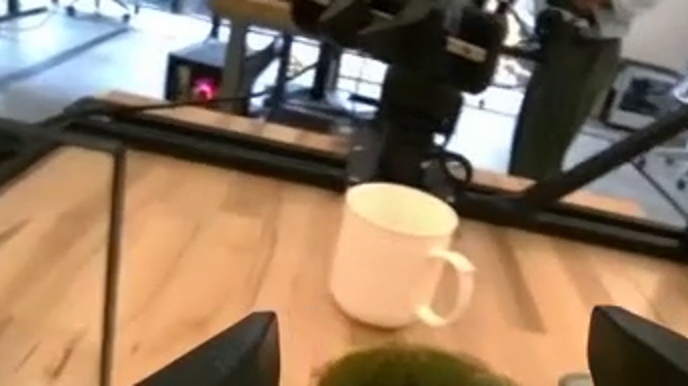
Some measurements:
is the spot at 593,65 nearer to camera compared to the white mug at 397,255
No.

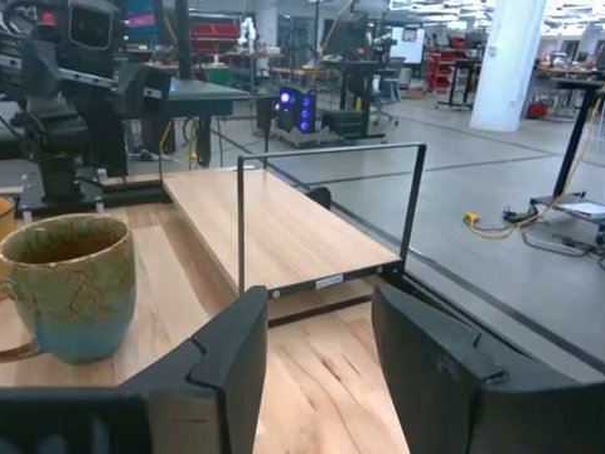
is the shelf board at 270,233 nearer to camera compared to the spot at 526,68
Yes.

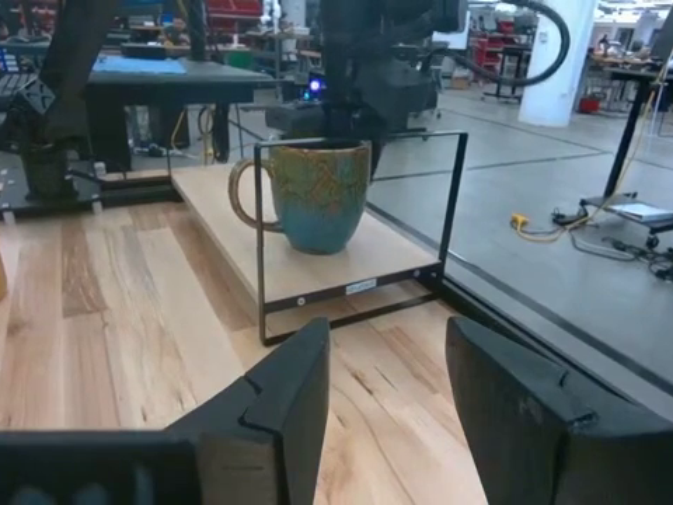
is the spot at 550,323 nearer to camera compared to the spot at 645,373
No.

